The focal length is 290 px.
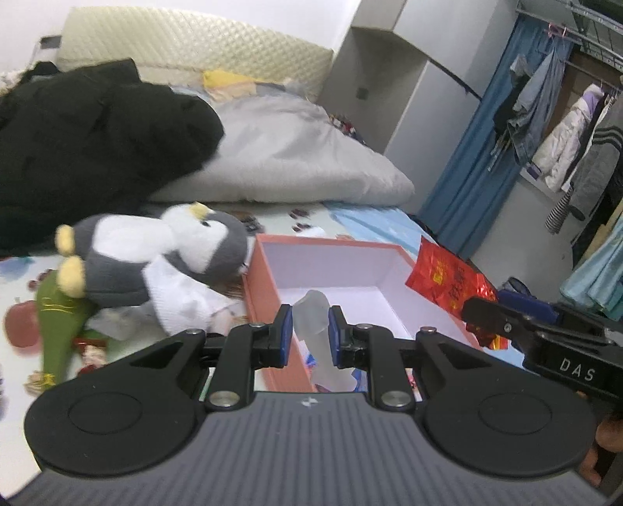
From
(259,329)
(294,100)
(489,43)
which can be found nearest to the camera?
(259,329)

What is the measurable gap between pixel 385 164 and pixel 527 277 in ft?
5.433

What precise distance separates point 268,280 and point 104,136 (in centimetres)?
41.6

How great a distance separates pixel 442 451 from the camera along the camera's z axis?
0.042 metres

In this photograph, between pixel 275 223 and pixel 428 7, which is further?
pixel 428 7

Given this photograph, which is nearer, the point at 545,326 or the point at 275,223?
the point at 545,326

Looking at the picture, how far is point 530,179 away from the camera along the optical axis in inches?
67.78

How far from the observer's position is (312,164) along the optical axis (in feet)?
2.546

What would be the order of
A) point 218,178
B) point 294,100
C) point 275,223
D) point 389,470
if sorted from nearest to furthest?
point 389,470 < point 218,178 < point 275,223 < point 294,100

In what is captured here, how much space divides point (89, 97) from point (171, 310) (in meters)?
0.478

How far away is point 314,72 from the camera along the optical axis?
1741mm

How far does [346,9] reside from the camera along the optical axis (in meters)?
1.546

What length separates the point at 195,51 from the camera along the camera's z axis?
136.7 cm

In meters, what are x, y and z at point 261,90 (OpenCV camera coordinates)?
(-0.241, -0.745, 1.249)

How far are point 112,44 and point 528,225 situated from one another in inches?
122.06

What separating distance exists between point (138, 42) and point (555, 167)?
246.0cm

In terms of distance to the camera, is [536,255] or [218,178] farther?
[536,255]

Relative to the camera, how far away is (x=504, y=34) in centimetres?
145.1

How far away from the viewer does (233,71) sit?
5.061 feet

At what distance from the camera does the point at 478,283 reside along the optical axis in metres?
0.196

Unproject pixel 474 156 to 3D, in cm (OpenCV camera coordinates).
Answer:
(133.3, -72.4, 204.5)

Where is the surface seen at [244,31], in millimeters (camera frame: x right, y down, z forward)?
(-409, -1306, 1400)
